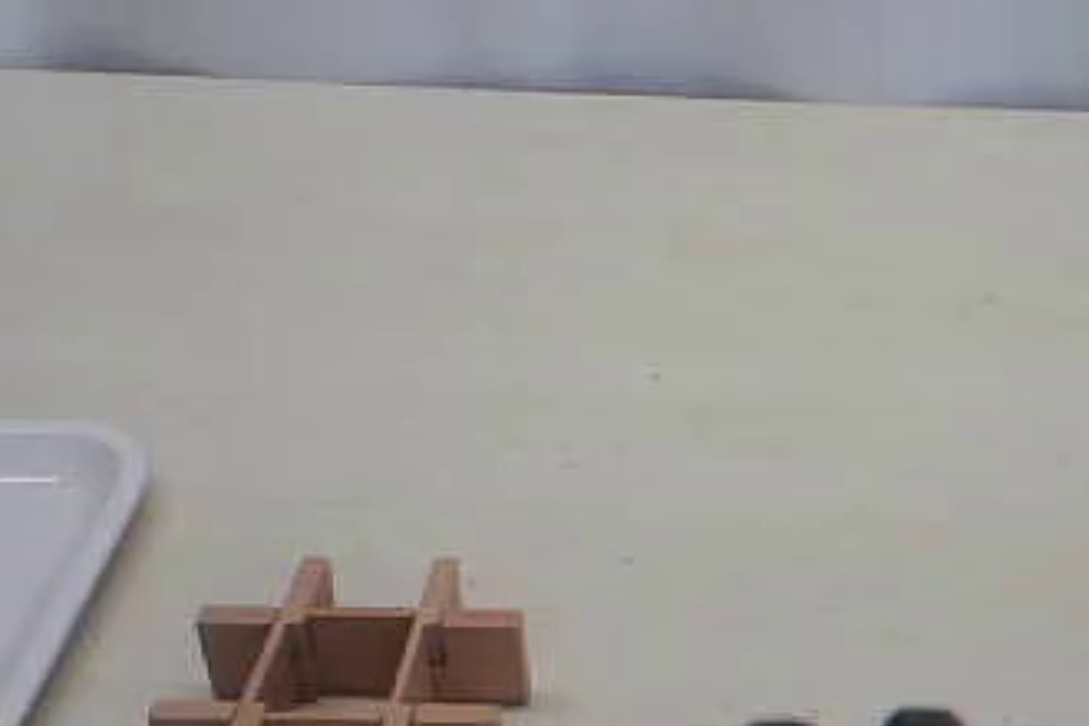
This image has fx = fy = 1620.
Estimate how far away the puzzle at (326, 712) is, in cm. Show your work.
Physical size ≈ 7.7 cm
Edge pixels: (150, 712), (506, 712)
Size in the image = 506 - 150 = 356 px
Depth = focal length · physical size / size in the image = 1620 · 7.7 / 356 = 35.0 cm
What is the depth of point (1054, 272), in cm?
56.6
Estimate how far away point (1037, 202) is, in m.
0.610
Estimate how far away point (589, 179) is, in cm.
61.9
